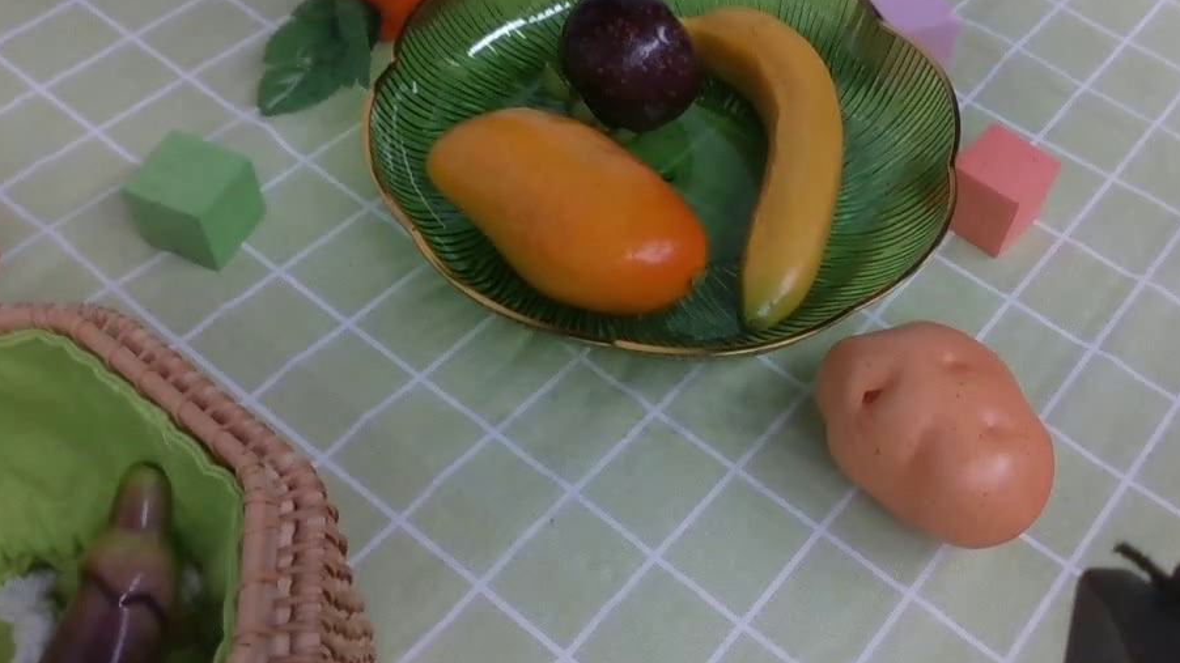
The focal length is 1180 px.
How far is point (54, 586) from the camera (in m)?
0.367
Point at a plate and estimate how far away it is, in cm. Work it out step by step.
Location: (478, 41)
Endpoints: (372, 91), (955, 195)
Span in pixels = √((955 − 372)² + (195 − 91)²) = 592 px
Physical span ≈ 24.8 cm
Depth = focal length × physical span / span in pixels = 1180 × 24.8 / 592 = 49.4 cm
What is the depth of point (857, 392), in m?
0.410
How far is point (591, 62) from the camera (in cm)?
49.7
